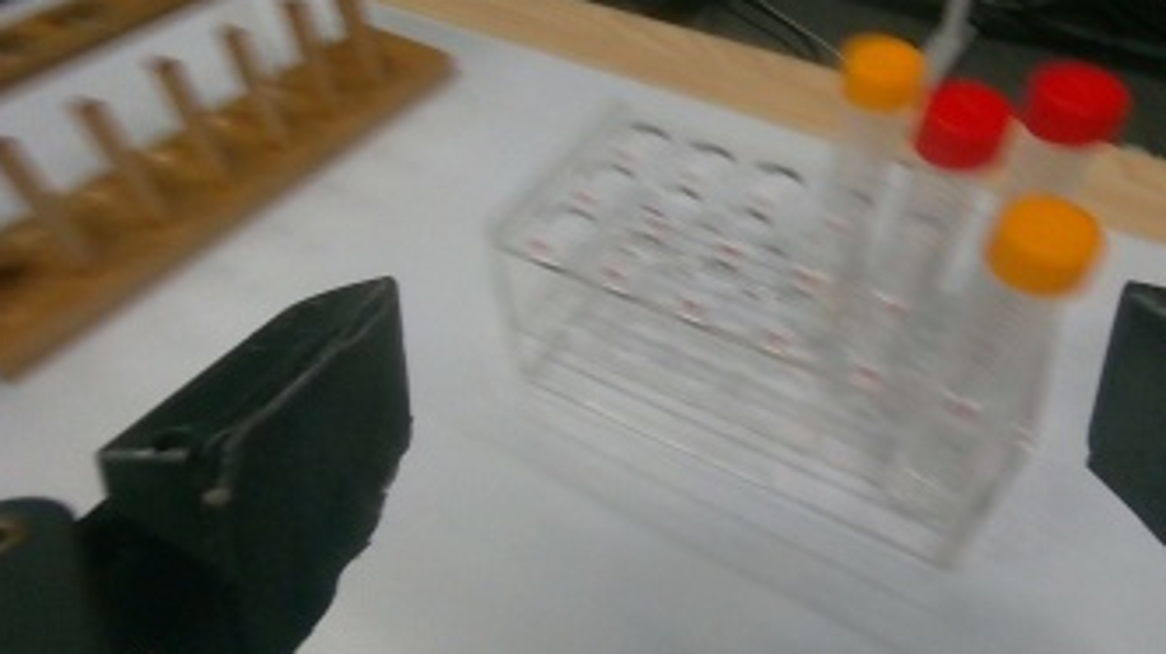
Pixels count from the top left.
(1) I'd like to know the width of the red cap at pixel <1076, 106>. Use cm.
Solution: 2.2 cm
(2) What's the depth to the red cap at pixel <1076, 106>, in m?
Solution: 0.171 m
